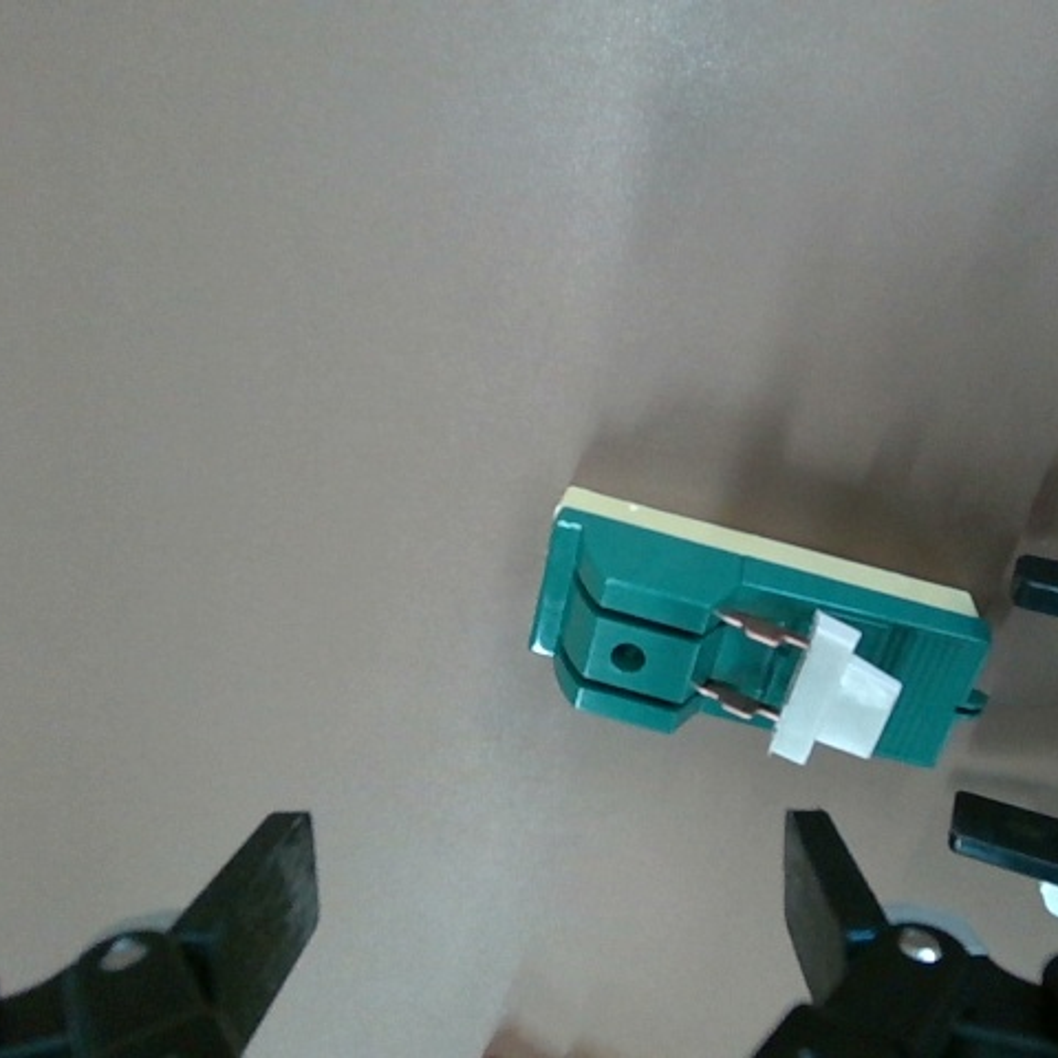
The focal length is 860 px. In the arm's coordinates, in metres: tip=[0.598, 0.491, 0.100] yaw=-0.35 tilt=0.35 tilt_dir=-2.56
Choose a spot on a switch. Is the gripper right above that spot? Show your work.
Switch: at (655, 607)
Spot straight below the gripper: (608, 682)
Gap right in the picture: about 0.012 m
Gap up in the picture: about 0.022 m
Picture right, in the arm's axes = (cos(yaw), sin(yaw)) = (cos(-0.35), sin(-0.35)) = (0.939, -0.343)
Picture up, in the arm's axes = (-sin(yaw), cos(yaw)) = (0.343, 0.939)
Move = gap right * picture right + gap up * picture up = 0.012 * (0.939, -0.343) + 0.022 * (0.343, 0.939) = (0.019, 0.017) m
Goal = tip + move = (0.598, 0.491) + (0.019, 0.017) = (0.617, 0.508) m
Length of the move = sqrt(0.019^2 + 0.017^2) = 0.025 m
Lined up (within 0.02 m)? 0.025 >= 0.02, so no
